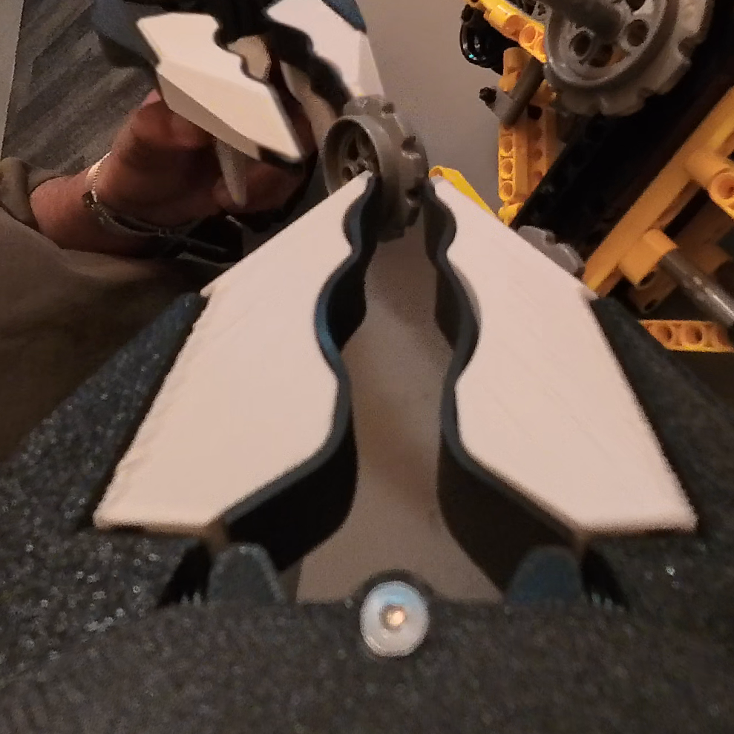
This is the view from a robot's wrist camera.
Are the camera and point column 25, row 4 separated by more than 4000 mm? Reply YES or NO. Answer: NO
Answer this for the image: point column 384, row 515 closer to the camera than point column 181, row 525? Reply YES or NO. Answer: NO
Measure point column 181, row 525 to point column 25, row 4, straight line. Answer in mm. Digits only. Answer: 3681
